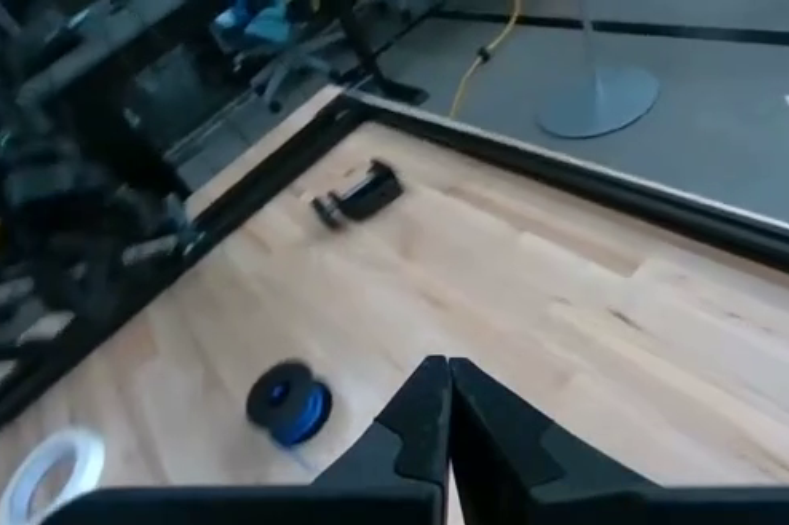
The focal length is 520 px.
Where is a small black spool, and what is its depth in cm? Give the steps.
Location: (289, 398)
Edge pixels: (266, 428), (315, 378)
Size in pixels = √((315 − 266)² + (428 − 378)²) = 70 px
Actual size ≈ 5.6 cm
Distance = focal length × actual size ÷ size in pixels = 520 × 5.6 ÷ 70 = 41.6 cm
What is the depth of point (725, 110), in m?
1.56
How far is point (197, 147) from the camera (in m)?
3.01
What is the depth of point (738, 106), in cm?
155.6
